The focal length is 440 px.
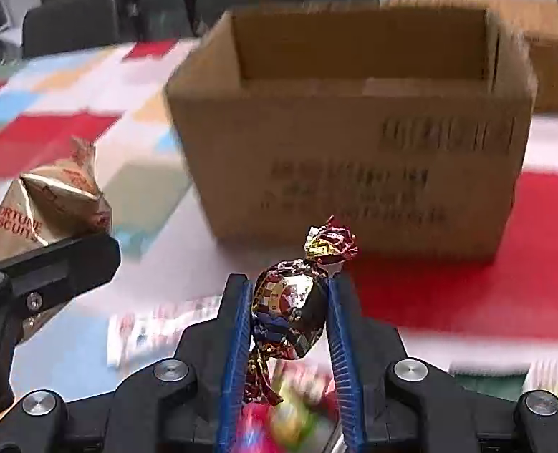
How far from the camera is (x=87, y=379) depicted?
11.53 inches

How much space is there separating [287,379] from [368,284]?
0.330 ft

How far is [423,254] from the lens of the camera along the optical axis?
1.048 ft

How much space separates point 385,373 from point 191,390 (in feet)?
0.12

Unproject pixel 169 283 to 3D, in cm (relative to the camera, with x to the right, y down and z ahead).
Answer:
(-8.9, 4.8, 35.0)

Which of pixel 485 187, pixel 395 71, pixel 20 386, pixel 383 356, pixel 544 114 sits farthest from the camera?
pixel 544 114

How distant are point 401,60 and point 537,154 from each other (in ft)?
0.57

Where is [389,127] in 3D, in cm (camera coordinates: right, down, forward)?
(6.3, -5.6, 24.2)

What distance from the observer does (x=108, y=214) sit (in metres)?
0.13

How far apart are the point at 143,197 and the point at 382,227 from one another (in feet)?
0.81

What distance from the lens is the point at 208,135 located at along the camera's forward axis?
282 mm

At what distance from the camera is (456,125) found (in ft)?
0.75

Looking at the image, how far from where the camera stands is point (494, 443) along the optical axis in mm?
63

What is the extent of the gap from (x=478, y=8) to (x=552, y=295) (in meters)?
0.23

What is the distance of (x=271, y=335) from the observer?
4.36 inches

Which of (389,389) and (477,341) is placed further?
(477,341)

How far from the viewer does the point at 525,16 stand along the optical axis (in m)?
0.42

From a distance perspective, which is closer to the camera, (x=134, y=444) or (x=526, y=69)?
(x=134, y=444)

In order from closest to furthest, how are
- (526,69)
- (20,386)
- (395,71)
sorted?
1. (526,69)
2. (20,386)
3. (395,71)

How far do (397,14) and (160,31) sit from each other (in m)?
1.74

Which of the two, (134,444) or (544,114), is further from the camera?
(544,114)

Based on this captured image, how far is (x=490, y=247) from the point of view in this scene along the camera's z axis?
29.8 centimetres

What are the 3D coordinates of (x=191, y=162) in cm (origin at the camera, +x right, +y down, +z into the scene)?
(-6.2, -4.4, 30.5)
